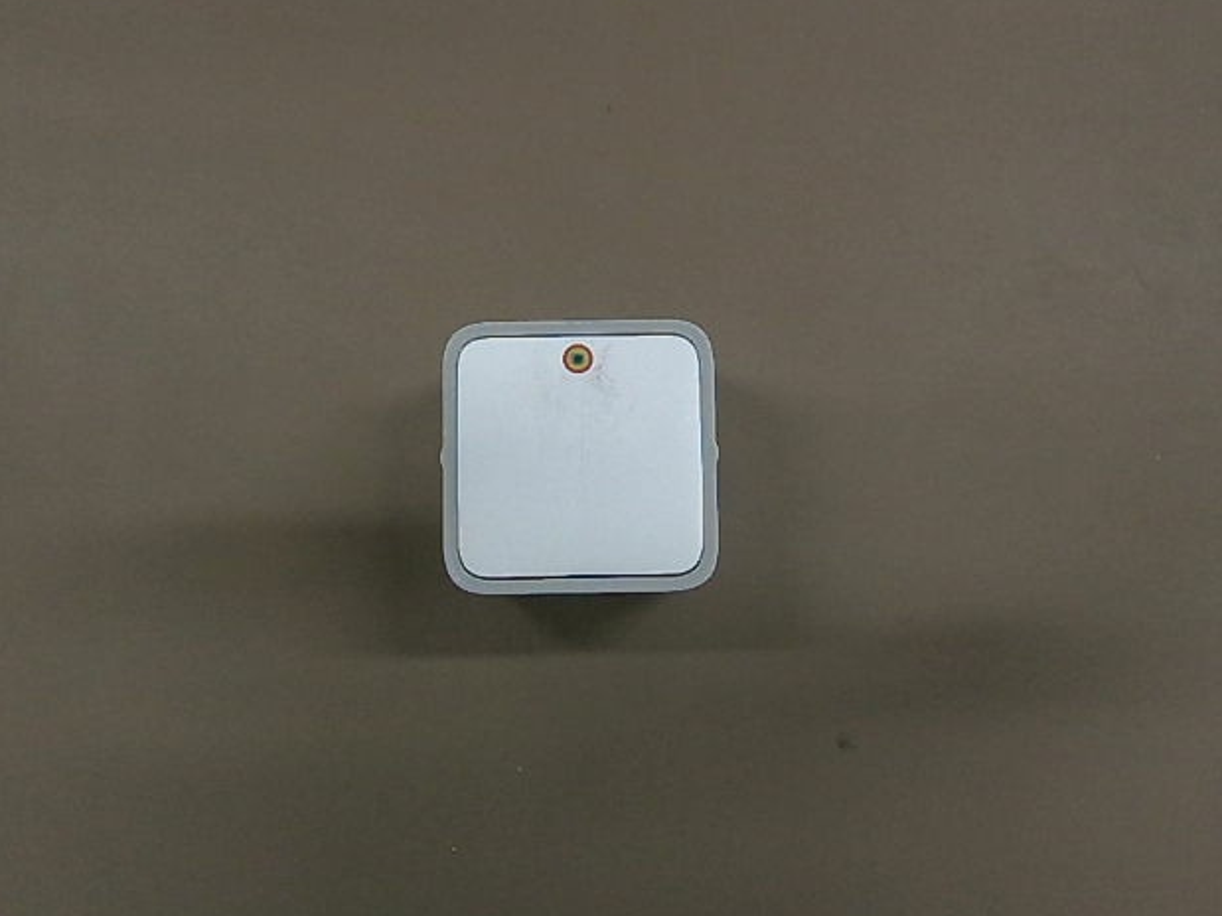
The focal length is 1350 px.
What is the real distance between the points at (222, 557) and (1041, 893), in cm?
54.4
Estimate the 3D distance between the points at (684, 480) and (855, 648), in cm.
19.5
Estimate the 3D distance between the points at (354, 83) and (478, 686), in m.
0.396
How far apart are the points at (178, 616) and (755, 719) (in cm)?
36.4
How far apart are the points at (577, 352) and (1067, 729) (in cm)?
39.1
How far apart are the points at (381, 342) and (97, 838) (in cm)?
35.2
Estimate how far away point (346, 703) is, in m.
0.840
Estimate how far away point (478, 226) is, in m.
0.877
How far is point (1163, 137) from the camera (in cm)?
88.0
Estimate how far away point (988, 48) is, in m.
0.882
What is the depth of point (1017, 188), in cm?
87.7
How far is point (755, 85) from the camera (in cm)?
88.3
